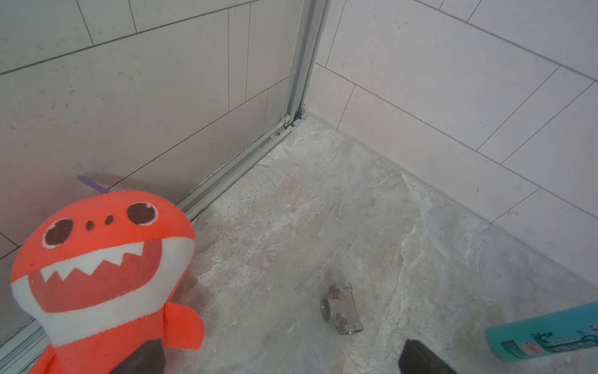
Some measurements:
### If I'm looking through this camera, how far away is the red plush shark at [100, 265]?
I'd estimate 161 millimetres.

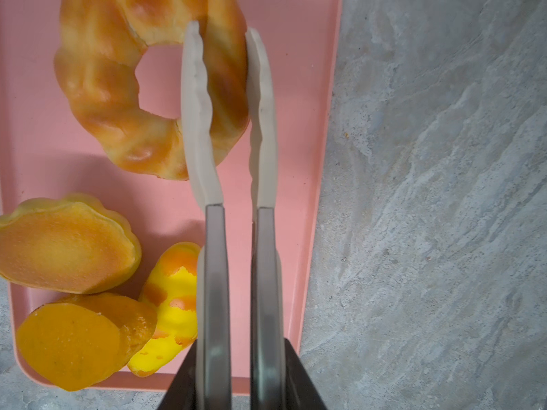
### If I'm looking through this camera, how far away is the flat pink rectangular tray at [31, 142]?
I'd estimate 172 millimetres.

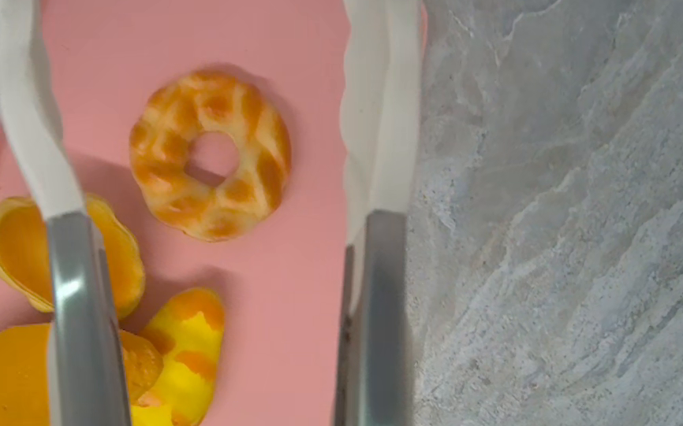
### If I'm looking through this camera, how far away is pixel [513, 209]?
I'd estimate 410 millimetres.

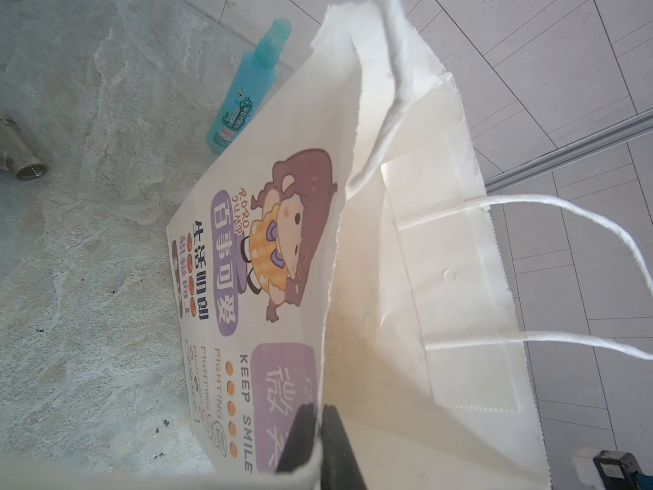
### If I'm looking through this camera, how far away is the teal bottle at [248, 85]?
I'd estimate 270 millimetres.

